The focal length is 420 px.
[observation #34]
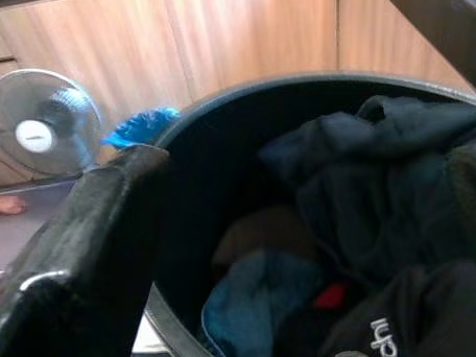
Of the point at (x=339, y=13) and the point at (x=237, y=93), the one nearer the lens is the point at (x=237, y=93).
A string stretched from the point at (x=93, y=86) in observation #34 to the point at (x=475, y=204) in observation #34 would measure 1251 mm.
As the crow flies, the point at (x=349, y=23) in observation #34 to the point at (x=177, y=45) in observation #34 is 451 mm.
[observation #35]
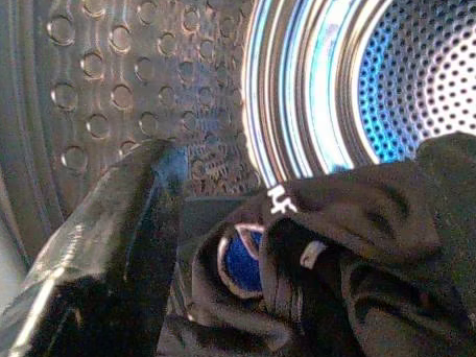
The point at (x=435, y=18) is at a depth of 502 mm.
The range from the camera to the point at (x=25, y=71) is 261 mm.
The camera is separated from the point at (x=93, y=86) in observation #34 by 1221 mm.
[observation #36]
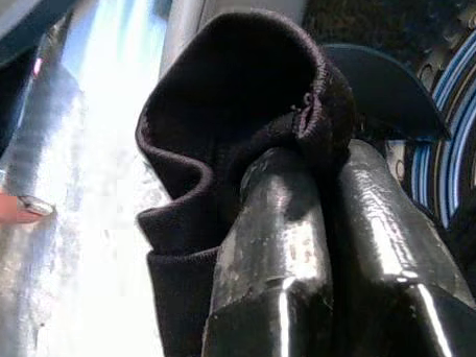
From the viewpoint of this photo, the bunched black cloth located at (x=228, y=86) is 105 mm away.
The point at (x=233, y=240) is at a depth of 65 mm.
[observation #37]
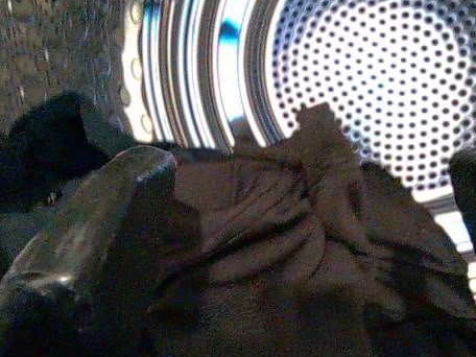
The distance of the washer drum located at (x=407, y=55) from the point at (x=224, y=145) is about 242 mm.
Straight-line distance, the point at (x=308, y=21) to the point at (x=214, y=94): 142 mm.
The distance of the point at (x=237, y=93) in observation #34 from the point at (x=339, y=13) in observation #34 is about 825 mm.
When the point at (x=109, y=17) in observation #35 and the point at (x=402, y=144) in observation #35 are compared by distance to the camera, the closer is the point at (x=109, y=17) in observation #35.
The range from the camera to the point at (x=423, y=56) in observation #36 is 608 mm.
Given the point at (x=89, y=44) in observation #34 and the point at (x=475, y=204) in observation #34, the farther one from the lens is the point at (x=89, y=44) in observation #34.
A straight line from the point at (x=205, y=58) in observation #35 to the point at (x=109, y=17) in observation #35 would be 159 mm long.
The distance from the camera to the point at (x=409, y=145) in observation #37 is 494 mm.
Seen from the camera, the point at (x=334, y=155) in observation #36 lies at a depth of 74 mm.
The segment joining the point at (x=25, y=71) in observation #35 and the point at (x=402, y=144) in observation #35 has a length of 461 mm.
